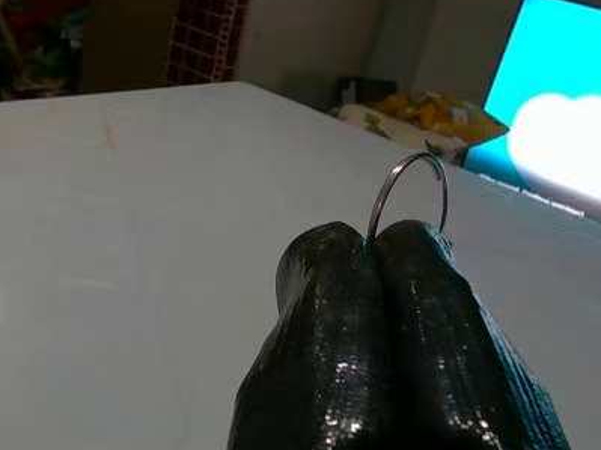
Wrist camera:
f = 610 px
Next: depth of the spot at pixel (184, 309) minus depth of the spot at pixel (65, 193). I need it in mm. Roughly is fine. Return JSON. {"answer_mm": -88}
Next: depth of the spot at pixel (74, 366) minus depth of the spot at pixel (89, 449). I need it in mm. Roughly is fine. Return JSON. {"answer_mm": 38}
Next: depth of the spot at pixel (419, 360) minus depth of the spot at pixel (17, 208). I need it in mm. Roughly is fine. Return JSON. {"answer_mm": -305}
